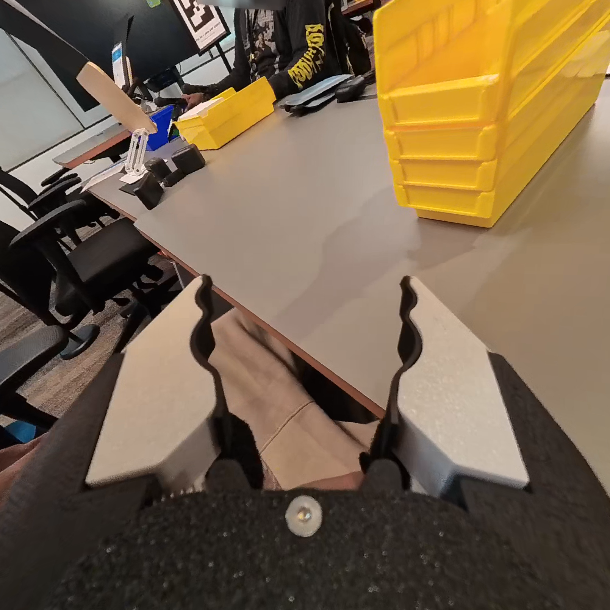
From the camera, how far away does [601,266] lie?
0.735ft

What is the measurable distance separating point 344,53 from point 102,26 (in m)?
2.93

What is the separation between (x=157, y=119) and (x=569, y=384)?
5.726 feet

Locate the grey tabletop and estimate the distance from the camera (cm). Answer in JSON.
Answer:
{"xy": [300, 226], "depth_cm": 43.4}

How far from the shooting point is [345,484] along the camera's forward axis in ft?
0.85

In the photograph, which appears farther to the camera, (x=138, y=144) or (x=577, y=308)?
(x=138, y=144)

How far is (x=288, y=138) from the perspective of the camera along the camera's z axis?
2.454 feet

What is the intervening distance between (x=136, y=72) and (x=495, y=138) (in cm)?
413.9

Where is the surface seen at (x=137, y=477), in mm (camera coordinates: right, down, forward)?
(-32, 33, 60)

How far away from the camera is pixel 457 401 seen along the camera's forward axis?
7.2cm

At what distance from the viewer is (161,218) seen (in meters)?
0.69

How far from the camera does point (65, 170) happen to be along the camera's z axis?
6.905 feet

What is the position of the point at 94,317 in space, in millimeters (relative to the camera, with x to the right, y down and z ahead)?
(-1386, 82, 2036)

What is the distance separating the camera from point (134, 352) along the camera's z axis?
0.291ft

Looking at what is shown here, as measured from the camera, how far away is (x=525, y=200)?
29.9 centimetres

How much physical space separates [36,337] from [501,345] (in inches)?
26.22

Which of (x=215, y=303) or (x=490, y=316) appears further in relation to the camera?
(x=215, y=303)
